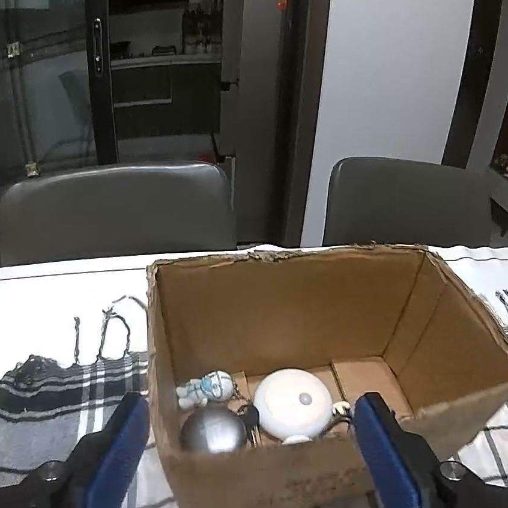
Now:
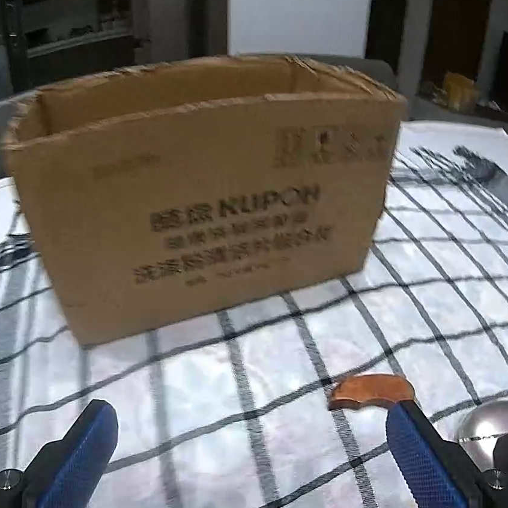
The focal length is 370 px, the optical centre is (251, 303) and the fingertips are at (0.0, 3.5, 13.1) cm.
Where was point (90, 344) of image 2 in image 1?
out of view
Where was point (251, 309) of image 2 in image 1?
[340, 507]
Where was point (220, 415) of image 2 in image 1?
out of view
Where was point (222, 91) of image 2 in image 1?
[351, 282]
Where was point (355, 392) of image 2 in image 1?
out of view
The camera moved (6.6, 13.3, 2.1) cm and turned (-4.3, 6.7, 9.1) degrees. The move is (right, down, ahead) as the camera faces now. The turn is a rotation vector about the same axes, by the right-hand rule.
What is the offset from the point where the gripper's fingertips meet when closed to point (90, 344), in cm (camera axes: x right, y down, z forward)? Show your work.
Match in image 1: out of view, so can't triangulate
Depth ≈ 24.2 cm
Right of the camera ≈ -11.3 cm
Down from the camera ≈ 2.9 cm
Offset = (right, down, depth) - fingertips = (-11.3, 2.9, 24.2) - (0.0, 3.5, 13.1) = (-11.3, -0.6, 11.1) cm
Between the fingers? no
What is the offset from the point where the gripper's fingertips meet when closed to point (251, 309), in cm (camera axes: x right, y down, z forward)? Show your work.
Match in image 1: (340, 507)
Lens distortion: too large to triangulate
Depth ≈ 27.0 cm
Right of the camera = (x - centre x) * depth / focal length = (251 - 251) * 27.0 / 370 = 0.0 cm
Down from the camera = (y - centre y) * depth / focal length = (309 - 303) * 27.0 / 370 = 0.4 cm
Offset = (right, down, depth) - fingertips = (0.0, 0.4, 27.0) - (0.0, 3.5, 13.1) = (0.0, -3.1, 13.9) cm
Between the fingers? no
